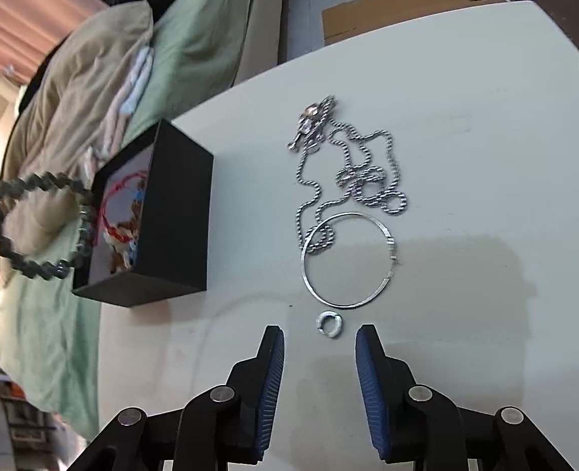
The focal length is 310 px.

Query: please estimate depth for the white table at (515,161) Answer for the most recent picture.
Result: 12.3 centimeters
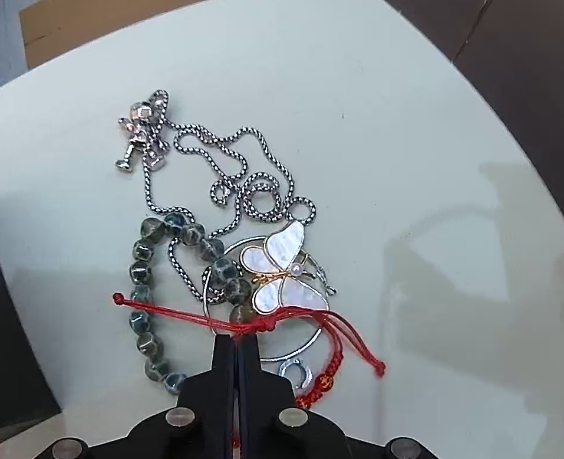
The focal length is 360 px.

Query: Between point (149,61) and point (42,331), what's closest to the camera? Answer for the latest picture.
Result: point (42,331)
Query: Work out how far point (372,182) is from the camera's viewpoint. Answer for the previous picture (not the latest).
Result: 16.4 centimeters
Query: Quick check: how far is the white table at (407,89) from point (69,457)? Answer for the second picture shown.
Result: 22.3 centimeters
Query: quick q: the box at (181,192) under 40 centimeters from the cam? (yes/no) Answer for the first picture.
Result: yes
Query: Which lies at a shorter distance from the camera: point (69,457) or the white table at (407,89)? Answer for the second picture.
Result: point (69,457)
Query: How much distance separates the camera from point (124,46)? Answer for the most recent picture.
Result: 18.2 centimeters
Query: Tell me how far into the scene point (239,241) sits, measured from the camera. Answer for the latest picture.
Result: 15.0 centimeters
